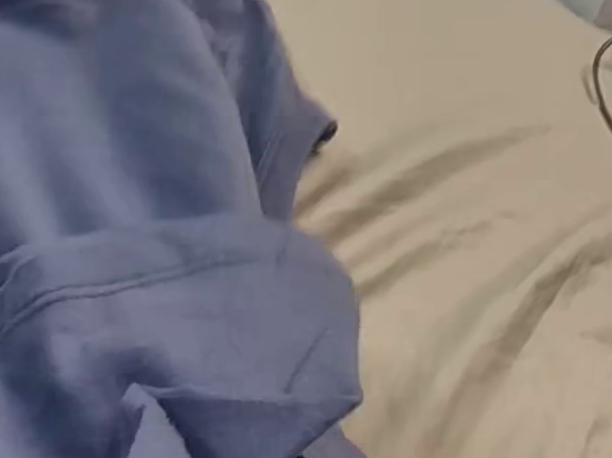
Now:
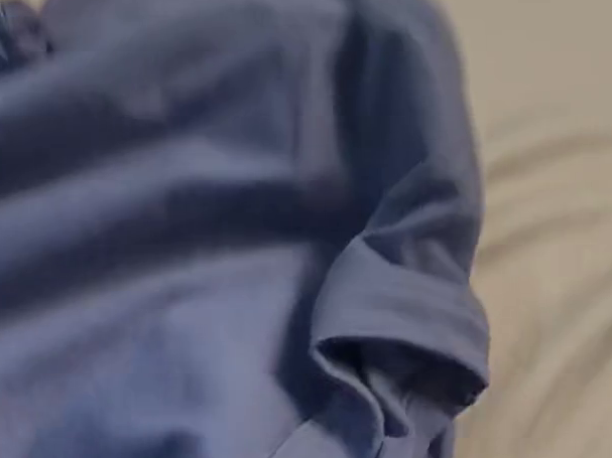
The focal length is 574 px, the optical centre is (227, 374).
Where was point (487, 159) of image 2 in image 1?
[372, 184]
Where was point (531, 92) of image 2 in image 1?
[412, 114]
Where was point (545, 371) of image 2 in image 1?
[446, 382]
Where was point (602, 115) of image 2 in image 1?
[485, 122]
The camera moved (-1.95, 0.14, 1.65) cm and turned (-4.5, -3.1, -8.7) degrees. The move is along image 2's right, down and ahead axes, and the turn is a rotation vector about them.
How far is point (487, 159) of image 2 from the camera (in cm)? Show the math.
Same point in image 1: (372, 184)
Lens distortion: too large to triangulate
Depth by eye ≈ 21.4 cm
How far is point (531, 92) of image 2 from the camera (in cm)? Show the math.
Same point in image 1: (412, 114)
Lens distortion: too large to triangulate
Depth by eye ≈ 23.7 cm
